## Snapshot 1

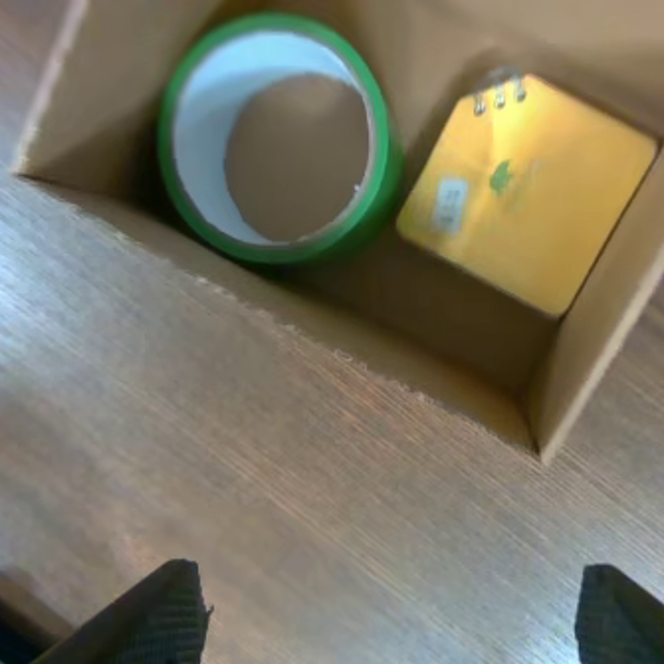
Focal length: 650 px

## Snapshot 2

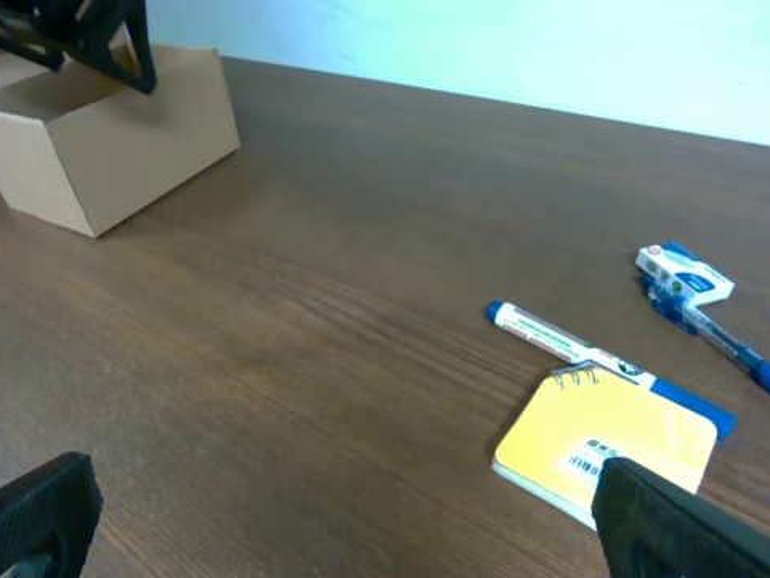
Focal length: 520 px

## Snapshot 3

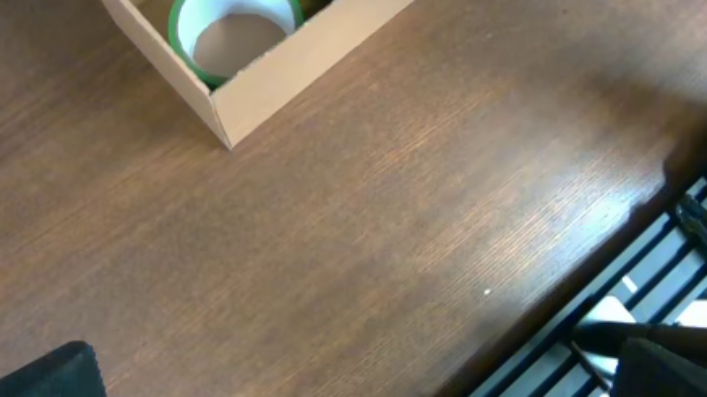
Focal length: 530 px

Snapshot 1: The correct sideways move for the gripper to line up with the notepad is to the right.
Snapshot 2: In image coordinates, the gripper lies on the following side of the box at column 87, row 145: right.
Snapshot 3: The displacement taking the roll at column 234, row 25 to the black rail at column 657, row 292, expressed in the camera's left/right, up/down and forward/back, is 309 millimetres right, 198 millimetres down and 21 millimetres back.
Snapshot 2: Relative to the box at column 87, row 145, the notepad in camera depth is closer.
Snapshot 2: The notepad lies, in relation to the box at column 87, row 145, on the right side of it in the image.
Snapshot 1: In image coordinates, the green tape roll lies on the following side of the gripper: left.
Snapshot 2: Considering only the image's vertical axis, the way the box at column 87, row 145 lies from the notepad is up.
